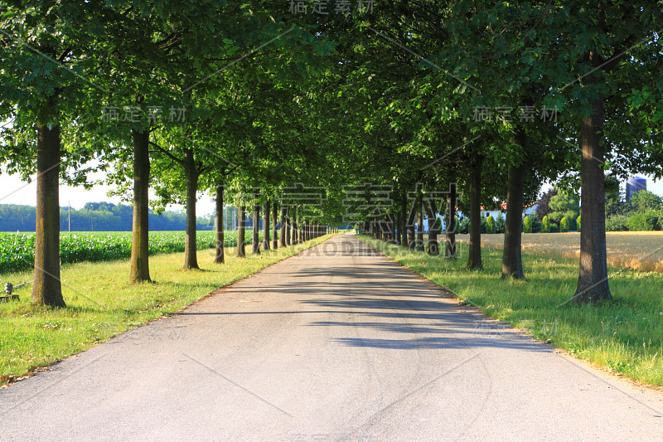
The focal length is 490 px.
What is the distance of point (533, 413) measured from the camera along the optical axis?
461cm

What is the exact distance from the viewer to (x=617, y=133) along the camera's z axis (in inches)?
391

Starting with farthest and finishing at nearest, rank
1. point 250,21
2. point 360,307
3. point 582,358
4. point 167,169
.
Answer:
point 167,169 > point 360,307 > point 250,21 > point 582,358

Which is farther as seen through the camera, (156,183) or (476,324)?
(156,183)

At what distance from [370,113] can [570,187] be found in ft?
31.7

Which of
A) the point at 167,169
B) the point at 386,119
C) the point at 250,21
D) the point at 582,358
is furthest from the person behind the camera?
the point at 167,169

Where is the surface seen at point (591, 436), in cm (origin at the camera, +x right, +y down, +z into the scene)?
(214, 178, 408)

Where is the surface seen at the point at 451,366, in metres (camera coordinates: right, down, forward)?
(1.51, 1.84, 6.24)

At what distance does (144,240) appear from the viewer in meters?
15.1

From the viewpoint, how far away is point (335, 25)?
11969mm

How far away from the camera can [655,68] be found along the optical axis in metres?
9.53

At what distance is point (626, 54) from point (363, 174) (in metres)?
19.6

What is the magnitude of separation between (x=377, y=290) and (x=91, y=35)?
9755mm

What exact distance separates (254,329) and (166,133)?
9.59 metres

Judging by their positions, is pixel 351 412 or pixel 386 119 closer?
pixel 351 412

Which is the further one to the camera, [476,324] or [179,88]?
[179,88]

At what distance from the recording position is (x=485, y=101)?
922cm

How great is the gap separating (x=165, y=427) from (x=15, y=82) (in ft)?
20.1

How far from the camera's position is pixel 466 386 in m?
5.45

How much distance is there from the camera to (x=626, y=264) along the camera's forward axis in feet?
74.4

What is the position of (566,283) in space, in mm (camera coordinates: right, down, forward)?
(6891, 1823, 14508)

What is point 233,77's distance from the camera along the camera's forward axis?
12.0 m

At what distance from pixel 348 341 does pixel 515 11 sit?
663cm
